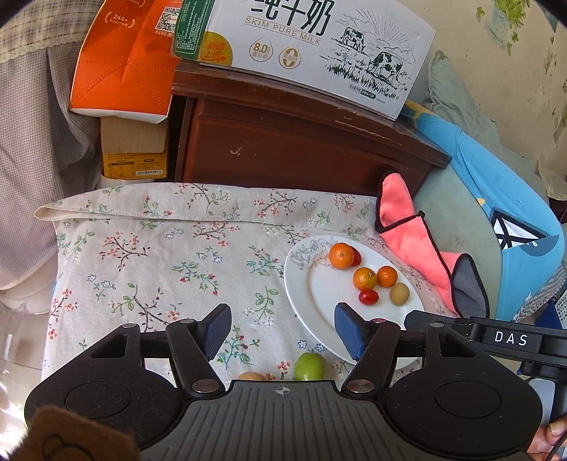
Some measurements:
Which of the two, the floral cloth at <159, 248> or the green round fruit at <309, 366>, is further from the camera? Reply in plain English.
For the floral cloth at <159, 248> versus the green round fruit at <309, 366>, the deeper object is the floral cloth.

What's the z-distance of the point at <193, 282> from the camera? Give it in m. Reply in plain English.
The point at <193, 282> appears at a camera distance of 0.253 m.

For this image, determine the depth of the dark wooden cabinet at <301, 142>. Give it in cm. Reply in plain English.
The dark wooden cabinet at <301, 142> lies at roughly 34.2 cm from the camera.

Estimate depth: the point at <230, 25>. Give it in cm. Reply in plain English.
The range from the camera to the point at <230, 25> is 23.7 cm.

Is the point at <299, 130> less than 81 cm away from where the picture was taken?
yep

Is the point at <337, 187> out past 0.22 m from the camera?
yep

